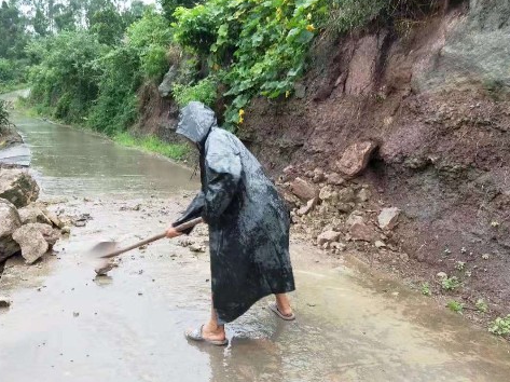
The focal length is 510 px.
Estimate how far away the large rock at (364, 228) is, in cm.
519.5
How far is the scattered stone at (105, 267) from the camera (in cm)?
436.3
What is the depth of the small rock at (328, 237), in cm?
524.2
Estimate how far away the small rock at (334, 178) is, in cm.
588.7
